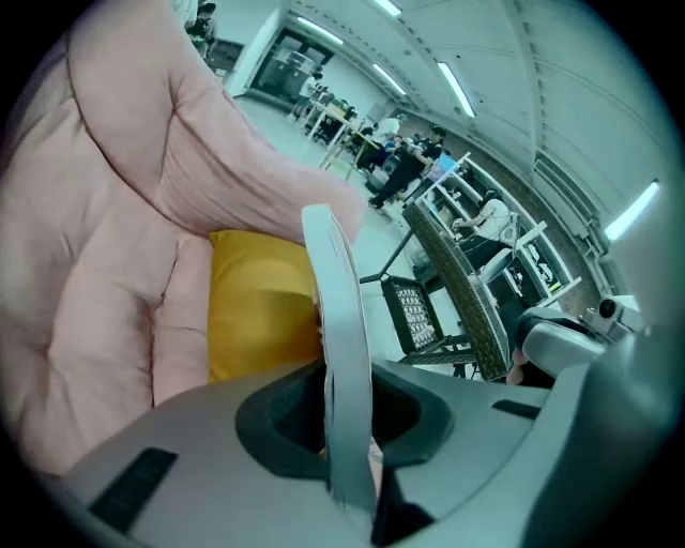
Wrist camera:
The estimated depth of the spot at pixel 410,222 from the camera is 55.2 cm.
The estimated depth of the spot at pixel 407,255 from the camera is 221.0 cm.
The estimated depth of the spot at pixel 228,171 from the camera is 17.8 cm.
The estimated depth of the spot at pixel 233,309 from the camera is 19.1 cm.
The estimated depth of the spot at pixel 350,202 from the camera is 32.6 cm.
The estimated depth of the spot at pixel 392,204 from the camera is 342.9 cm.
